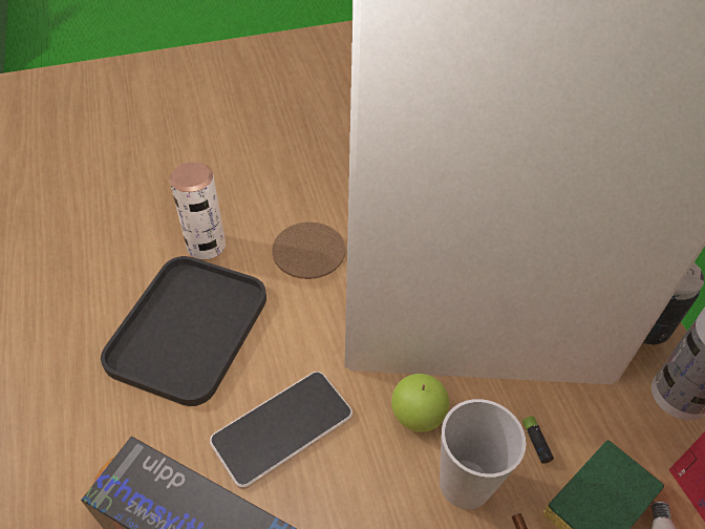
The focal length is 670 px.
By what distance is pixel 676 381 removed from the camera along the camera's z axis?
734 mm

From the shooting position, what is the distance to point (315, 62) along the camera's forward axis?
1.199 metres

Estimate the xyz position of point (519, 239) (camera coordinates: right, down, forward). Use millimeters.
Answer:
(150, -22, 606)

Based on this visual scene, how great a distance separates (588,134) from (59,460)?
0.617 metres

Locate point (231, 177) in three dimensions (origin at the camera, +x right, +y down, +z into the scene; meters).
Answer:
(-0.182, -0.130, 1.002)

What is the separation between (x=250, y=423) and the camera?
2.417 feet

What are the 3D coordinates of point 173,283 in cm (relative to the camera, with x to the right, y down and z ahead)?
(-23.3, 2.5, 86.6)

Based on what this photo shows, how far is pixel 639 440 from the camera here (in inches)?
29.33

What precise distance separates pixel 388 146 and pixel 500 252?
0.163 meters

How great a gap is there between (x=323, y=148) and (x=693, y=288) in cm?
55.8

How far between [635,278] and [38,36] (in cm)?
239.0

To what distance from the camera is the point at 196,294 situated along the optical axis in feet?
2.808

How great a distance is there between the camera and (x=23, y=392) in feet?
2.506

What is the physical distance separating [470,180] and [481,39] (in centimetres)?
12.9

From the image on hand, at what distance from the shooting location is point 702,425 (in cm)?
75.8

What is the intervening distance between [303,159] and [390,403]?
43.4 centimetres

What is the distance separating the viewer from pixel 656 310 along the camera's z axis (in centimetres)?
67.6

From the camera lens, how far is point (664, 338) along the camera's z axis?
0.812 meters
